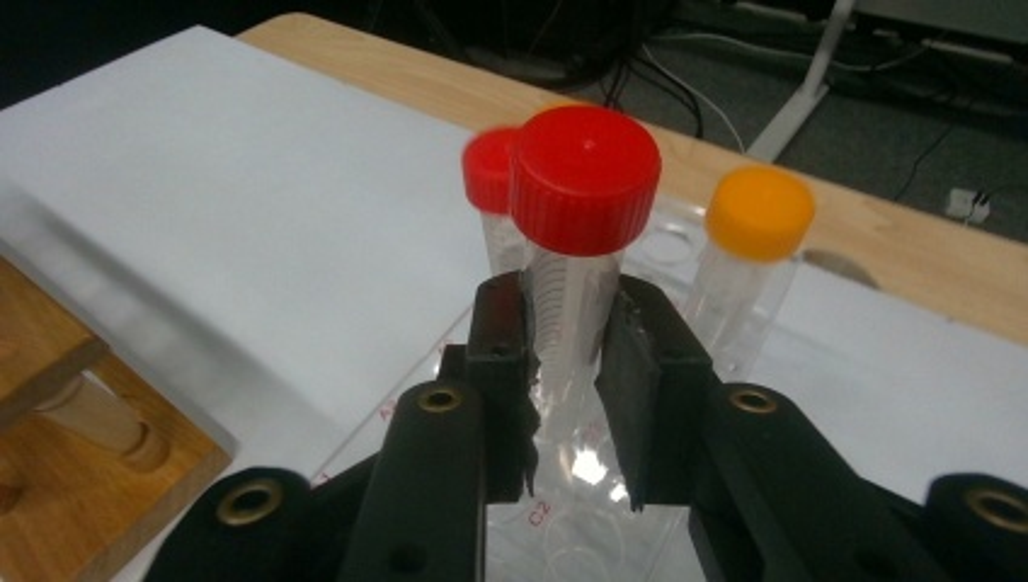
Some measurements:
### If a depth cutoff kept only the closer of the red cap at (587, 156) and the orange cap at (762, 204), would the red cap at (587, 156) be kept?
yes

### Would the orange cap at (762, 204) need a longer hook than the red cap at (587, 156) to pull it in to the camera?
yes

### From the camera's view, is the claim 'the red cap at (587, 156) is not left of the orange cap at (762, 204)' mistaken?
yes

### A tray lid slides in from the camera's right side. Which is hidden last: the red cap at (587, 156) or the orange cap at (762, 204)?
the red cap

